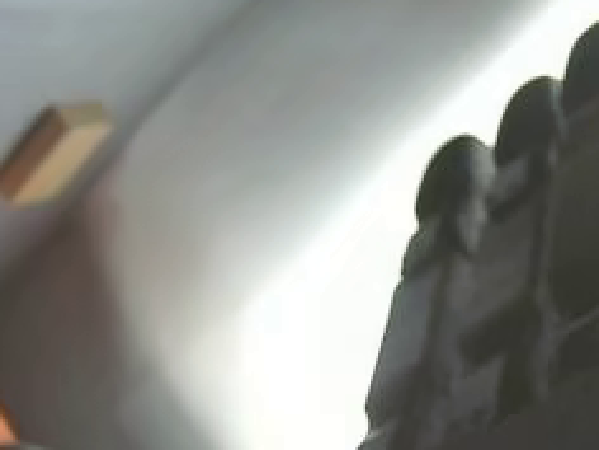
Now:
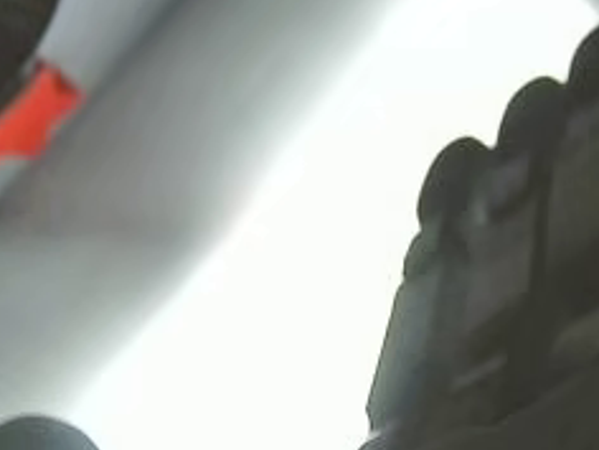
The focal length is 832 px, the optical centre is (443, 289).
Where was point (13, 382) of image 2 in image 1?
[324, 140]
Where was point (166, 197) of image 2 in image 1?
out of view
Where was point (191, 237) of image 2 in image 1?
out of view
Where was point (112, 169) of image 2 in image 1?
out of view
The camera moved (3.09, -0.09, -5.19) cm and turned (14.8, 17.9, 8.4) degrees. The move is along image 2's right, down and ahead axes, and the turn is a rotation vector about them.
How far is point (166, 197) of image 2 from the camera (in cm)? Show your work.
In image 1: out of view, so can't triangulate
Depth by eye ≈ 42.8 cm
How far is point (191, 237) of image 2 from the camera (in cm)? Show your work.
In image 1: out of view, so can't triangulate
Depth by eye ≈ 42.9 cm
